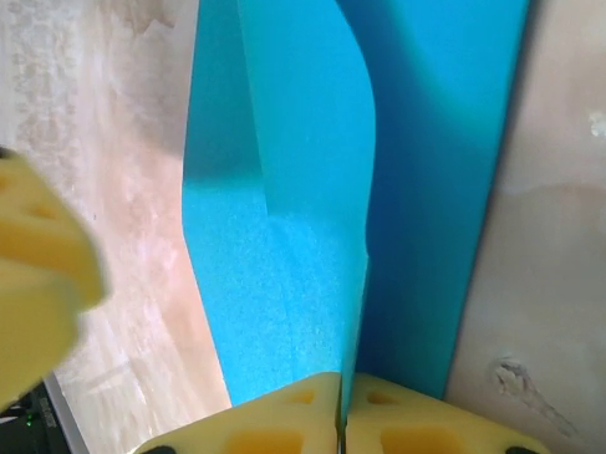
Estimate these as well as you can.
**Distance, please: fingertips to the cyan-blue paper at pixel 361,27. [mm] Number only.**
67

